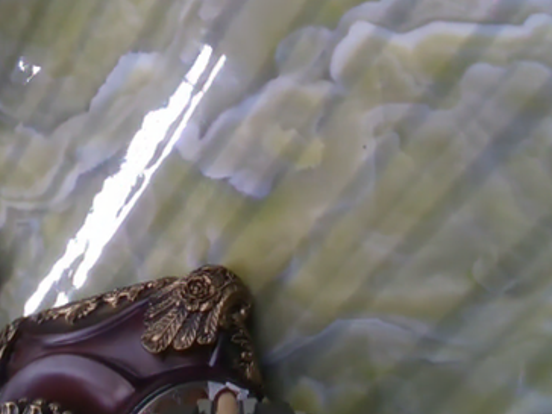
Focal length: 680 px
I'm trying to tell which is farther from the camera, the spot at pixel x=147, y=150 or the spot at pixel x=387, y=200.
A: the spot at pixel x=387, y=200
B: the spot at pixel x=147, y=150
B: the spot at pixel x=147, y=150
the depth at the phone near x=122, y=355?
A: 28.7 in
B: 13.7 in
B: 13.7 in
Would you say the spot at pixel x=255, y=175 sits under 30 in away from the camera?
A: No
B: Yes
B: Yes
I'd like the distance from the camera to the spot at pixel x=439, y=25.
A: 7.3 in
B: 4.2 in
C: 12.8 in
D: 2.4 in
C: 12.8 in
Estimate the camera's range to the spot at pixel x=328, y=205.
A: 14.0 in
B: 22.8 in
A: 14.0 in
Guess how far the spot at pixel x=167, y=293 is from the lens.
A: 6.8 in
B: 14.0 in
B: 14.0 in
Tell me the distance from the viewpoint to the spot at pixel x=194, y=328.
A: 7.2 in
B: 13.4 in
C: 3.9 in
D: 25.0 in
B: 13.4 in
